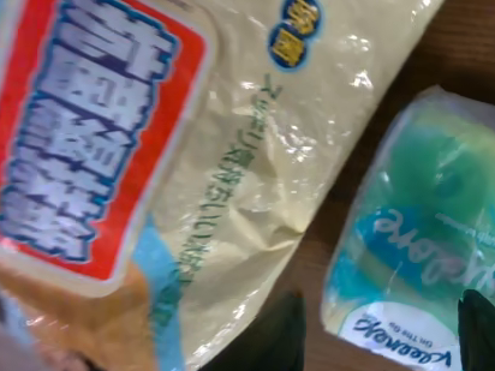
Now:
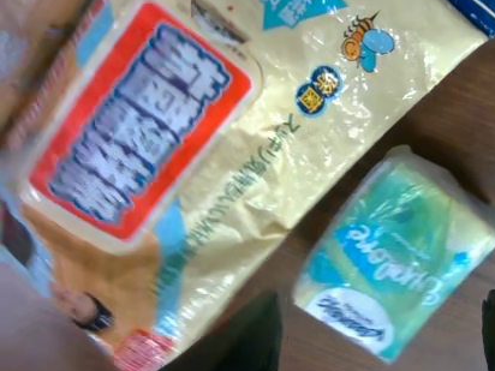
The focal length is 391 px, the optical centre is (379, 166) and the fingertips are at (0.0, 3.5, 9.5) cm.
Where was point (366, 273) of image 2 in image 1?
[411, 276]
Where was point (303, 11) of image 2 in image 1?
out of view
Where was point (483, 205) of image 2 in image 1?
out of view
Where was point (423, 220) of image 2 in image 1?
[478, 186]
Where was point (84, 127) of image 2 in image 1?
[13, 146]
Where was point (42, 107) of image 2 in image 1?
out of view
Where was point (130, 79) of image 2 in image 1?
[50, 71]
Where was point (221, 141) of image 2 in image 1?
[188, 131]
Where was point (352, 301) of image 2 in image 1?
[399, 319]
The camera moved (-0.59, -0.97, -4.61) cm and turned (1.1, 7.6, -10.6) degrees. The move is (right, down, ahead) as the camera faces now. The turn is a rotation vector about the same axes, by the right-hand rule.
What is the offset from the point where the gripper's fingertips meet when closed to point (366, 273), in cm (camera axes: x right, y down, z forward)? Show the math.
Match in image 1: (411, 276)
Lens distortion: small
Corrected for the turn = (411, 276) rotated by (-1.1, -7.6, 10.6) degrees = (338, 284)
Shift in x = 338 - 366 = -28 px
Pixels from centre = 338 - 379 = -41 px
Depth = (focal length × move right - pixels from centre × move ahead) / shift = (391 × (-0.59) - (-41) × (-4.61)) / (-28) = (-230.69 - 189.01) / (-28) = -419.7 / (-28) = 15.0 cm
Right of the camera = (x - centre x) × depth / focal length = (366 - 379) × 15.0 / 391 = -0.5 cm
Down from the camera = (y - centre y) × depth / focal length = (273 - 166) × 15.0 / 391 = 4.1 cm
Offset = (right, down, depth) - fingertips = (-0.5, 4.1, 15.0) - (0.0, 3.5, 9.5) = (-0.5, 0.6, 5.5) cm
Between the fingers? no
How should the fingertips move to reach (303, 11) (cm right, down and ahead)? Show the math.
Match in image 1: out of view, so can't triangulate
Depth by eye ≈ 13.3 cm
Right of the camera = (x - centre x) × depth / focal length = (303 - 379) × 13.3 / 391 = -2.6 cm
Down from the camera = (y - centre y) × depth / focal length = (11 - 166) × 13.3 / 391 = -5.3 cm
Offset = (right, down, depth) - fingertips = (-2.6, -5.3, 13.3) - (0.0, 3.5, 9.5) = (-2.6, -8.8, 3.8) cm
Between the fingers? no
